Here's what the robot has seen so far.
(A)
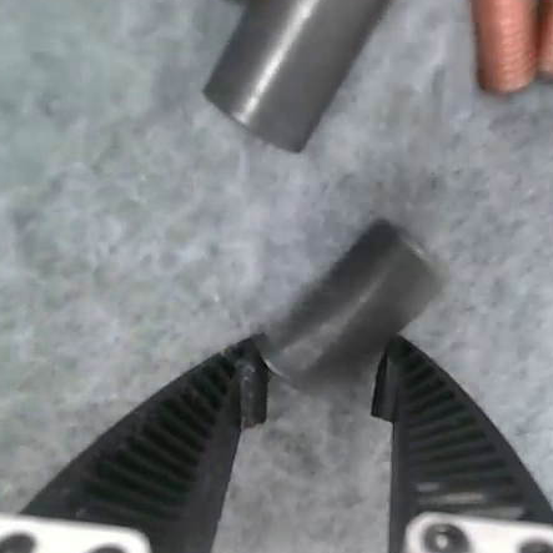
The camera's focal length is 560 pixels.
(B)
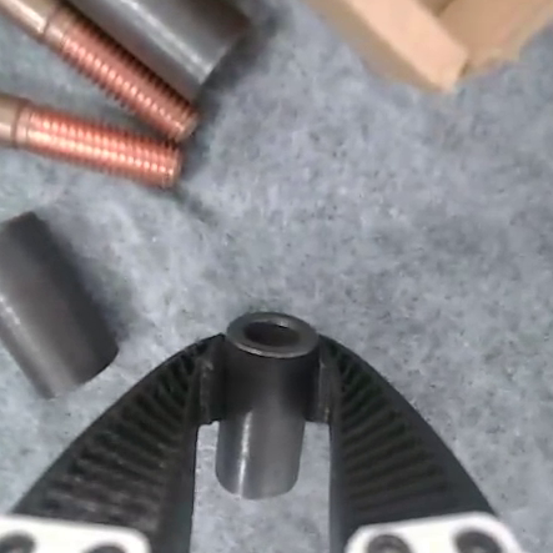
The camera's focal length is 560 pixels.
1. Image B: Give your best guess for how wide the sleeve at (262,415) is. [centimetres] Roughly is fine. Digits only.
2
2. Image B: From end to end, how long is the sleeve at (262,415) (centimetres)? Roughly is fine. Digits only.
4
